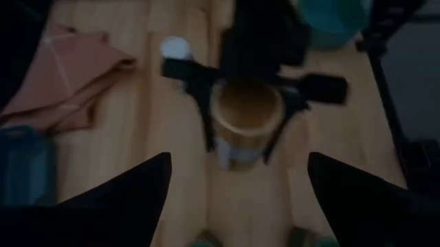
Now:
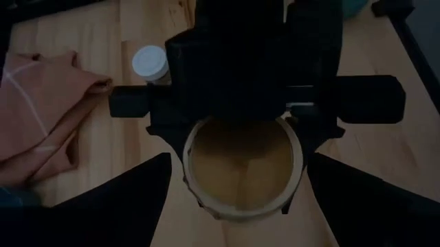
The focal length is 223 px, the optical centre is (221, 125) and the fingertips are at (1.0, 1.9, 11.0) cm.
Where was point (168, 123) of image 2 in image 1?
[200, 85]
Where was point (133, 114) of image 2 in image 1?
[181, 76]
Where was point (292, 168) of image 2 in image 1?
[274, 110]
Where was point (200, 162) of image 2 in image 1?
[222, 105]
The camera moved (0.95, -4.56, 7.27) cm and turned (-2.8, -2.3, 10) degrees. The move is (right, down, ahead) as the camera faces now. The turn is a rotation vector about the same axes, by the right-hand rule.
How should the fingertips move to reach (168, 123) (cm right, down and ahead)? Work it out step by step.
In image 1: (200, 85)
Lens distortion: small
With the camera's turn undone = (200, 85) rotated by (2.8, 2.3, -10) degrees = (201, 77)
Shift in y = 77 - 123 = -46 px
Pixels from centre = 77 - 125 = -48 px
Depth = (focal length * move down - pixels from centre * move ahead) / shift = (223 * (-4.56) - (-48) * 7.27) / (-46) = (-1016.88 - (-348.96)) / (-46) = -667.92 / (-46) = 14.5 cm
Right of the camera = (x - centre x) * depth / focal length = (168 - 221) * 14.5 / 223 = -3.4 cm
Down from the camera = (y - centre y) * depth / focal length = (123 - 125) * 14.5 / 223 = -0.1 cm
Offset = (right, down, depth) - fingertips = (-3.4, -0.1, 14.5) - (1.0, 1.9, 11.0) = (-4.4, -2.0, 3.5) cm
Between the fingers? no
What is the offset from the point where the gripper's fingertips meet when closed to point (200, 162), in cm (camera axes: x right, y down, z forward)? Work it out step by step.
In image 1: (222, 105)
Lens distortion: small
With the camera's turn undone = (222, 105) rotated by (2.8, 2.3, -10) degrees = (226, 93)
Shift in y = 93 - 162 = -69 px
Pixels from centre = 93 - 125 = -32 px
Depth = (focal length * move down - pixels from centre * move ahead) / shift = (223 * (-4.56) - (-32) * 7.27) / (-69) = (-1016.88 - (-232.64)) / (-69) = -784.24 / (-69) = 11.4 cm
Right of the camera = (x - centre x) * depth / focal length = (200 - 221) * 11.4 / 223 = -1.1 cm
Down from the camera = (y - centre y) * depth / focal length = (162 - 125) * 11.4 / 223 = 1.9 cm
Offset = (right, down, depth) - fingertips = (-1.1, 1.9, 11.4) - (1.0, 1.9, 11.0) = (-2.1, 0.0, 0.4) cm
Between the fingers? maybe
